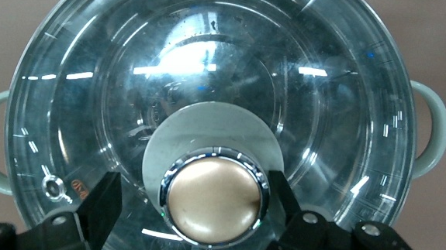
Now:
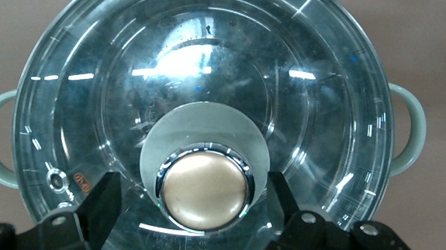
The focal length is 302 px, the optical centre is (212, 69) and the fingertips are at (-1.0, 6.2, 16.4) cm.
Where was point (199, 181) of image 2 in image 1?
[208, 190]
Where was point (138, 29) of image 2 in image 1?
[140, 24]
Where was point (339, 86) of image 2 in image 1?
[354, 84]
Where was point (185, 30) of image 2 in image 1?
[189, 26]
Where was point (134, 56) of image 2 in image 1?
[135, 54]
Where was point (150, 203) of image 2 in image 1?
[153, 211]
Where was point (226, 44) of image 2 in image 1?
[233, 40]
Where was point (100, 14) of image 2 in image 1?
[98, 8]
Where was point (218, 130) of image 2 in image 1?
[227, 133]
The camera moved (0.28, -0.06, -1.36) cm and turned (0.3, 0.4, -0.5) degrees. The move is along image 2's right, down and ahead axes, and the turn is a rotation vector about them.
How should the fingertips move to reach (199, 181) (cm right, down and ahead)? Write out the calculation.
Match in image 1: (208, 190)
Lens distortion: small
Without the rotation = (208, 190) rotated by (-0.3, -0.4, 0.5) degrees = (205, 192)
Disparity in y = 192 − 181 = 11 px
Pixels from centre = 192 − 69 = 123 px
Depth = (focal length × move down − pixels from centre × move ahead) ÷ disparity = (302 × (-0.06) − 123 × (-1.36)) ÷ 11 = (-18.12 − (-167.28)) ÷ 11 = 149.16 ÷ 11 = 13.6 cm
Right of the camera = (x − centre x) × depth ÷ focal length = (199 − 212) × 13.6 ÷ 302 = -0.6 cm
Down from the camera = (y − centre y) × depth ÷ focal length = (181 − 69) × 13.6 ÷ 302 = 5.0 cm
Offset = (right, down, depth) − fingertips = (-0.6, 5.0, 13.6) − (-1.0, 6.2, 16.4) = (0.4, -1.2, -2.8) cm
Would the fingertips close on that exact spot? maybe
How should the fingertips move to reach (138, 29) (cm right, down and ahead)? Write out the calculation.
Match in image 1: (140, 24)
Lens distortion: small
Without the rotation = (140, 24) rotated by (-0.3, -0.4, 0.5) degrees = (138, 25)
Disparity in y = 25 − 29 = -4 px, too small to triangulate
Depth by eye ≈ 19.8 cm
Right of the camera = (x − centre x) × depth ÷ focal length = (138 − 212) × 19.8 ÷ 302 = -4.9 cm
Down from the camera = (y − centre y) × depth ÷ focal length = (29 − 69) × 19.8 ÷ 302 = -2.6 cm
Offset = (right, down, depth) − fingertips = (-4.9, -2.6, 19.8) − (-1.0, 6.2, 16.4) = (-3.9, -8.8, 3.4) cm
Would the fingertips close on that exact spot? no
